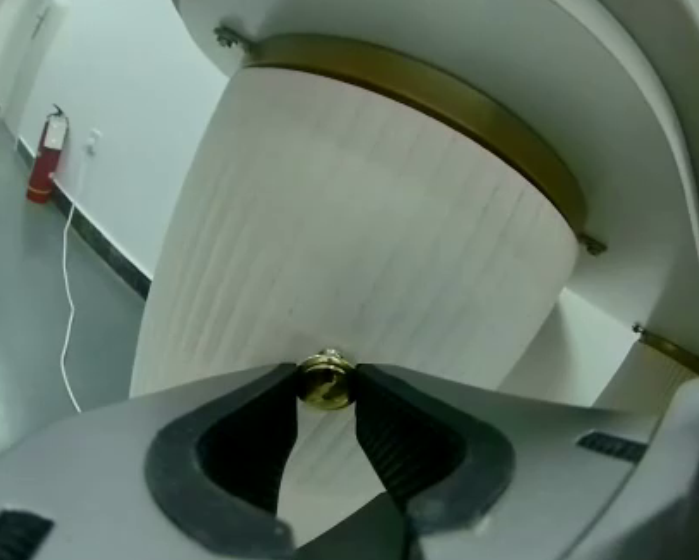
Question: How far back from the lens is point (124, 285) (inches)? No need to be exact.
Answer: 30in

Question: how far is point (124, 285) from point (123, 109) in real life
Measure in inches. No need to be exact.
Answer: 28in

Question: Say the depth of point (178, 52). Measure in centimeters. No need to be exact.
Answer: 59cm

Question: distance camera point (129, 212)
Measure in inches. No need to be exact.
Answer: 29in

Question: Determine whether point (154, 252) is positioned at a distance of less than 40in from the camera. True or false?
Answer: True

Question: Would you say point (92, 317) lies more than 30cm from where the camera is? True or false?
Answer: True

